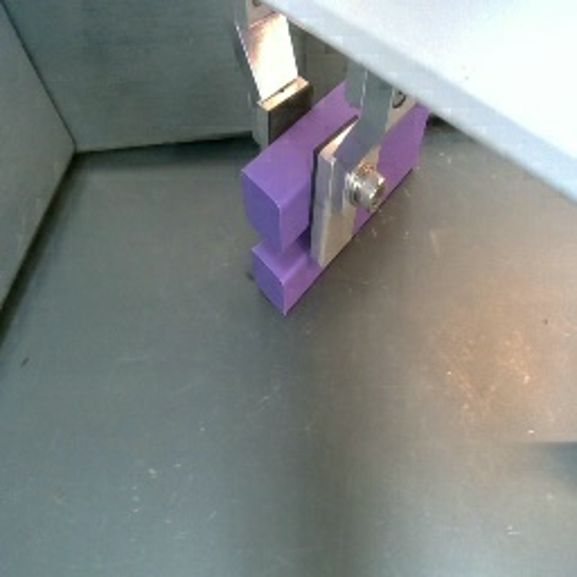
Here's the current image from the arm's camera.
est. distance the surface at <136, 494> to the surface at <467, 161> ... 200 mm
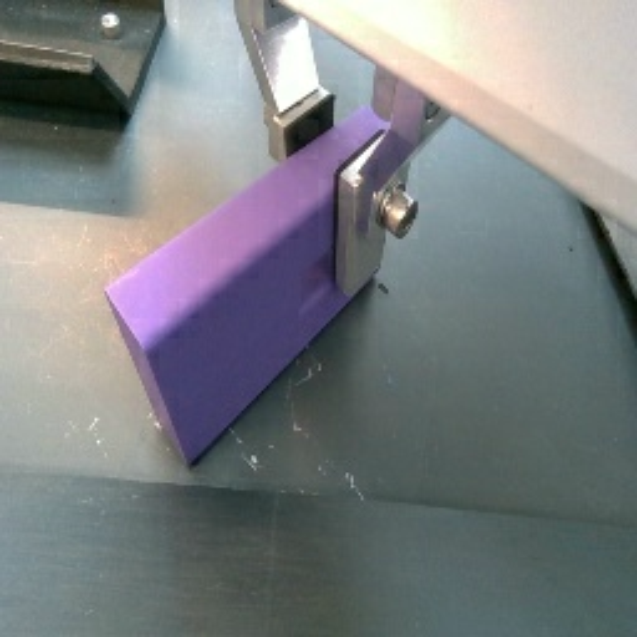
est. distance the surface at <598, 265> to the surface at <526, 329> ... 60 mm
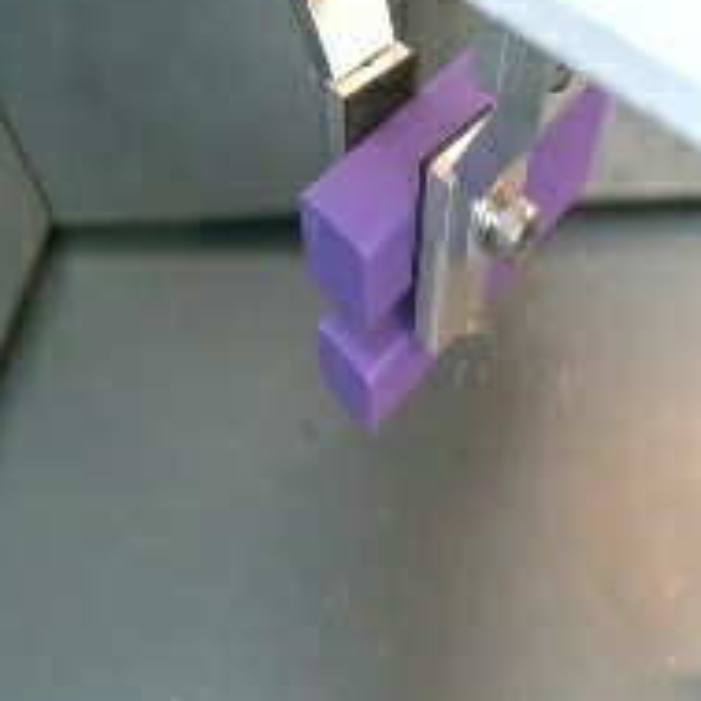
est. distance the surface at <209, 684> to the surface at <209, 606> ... 17 mm
